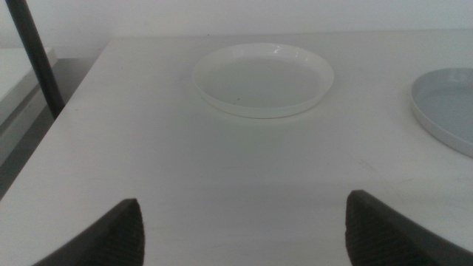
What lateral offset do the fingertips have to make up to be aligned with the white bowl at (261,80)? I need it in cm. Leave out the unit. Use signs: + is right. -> +3.2
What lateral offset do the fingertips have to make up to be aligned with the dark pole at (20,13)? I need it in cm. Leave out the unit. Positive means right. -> -22.7
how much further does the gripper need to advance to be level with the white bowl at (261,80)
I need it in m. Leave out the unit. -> 0.355
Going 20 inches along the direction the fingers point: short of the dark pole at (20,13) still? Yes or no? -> No.
